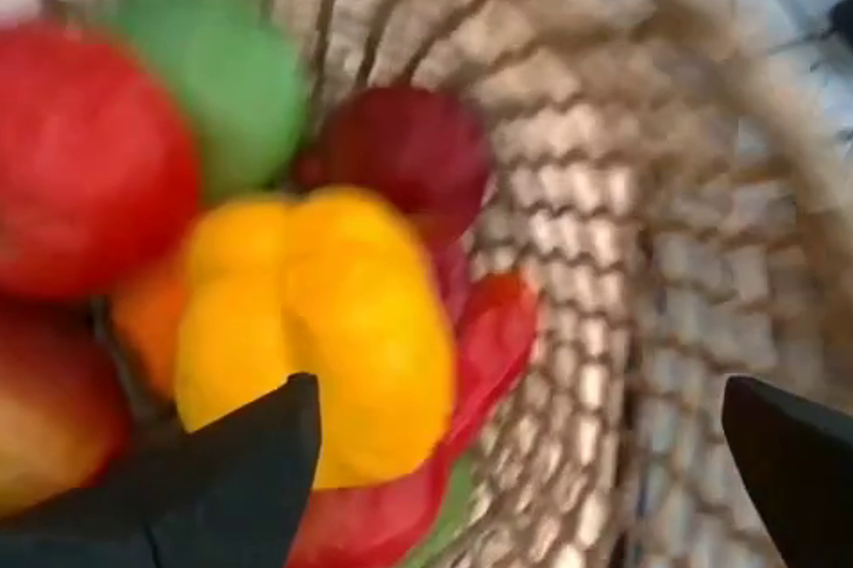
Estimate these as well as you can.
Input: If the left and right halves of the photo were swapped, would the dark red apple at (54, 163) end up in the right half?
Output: yes
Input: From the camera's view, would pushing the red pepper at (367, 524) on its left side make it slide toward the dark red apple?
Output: no
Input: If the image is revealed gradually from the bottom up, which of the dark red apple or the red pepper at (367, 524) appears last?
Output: the dark red apple
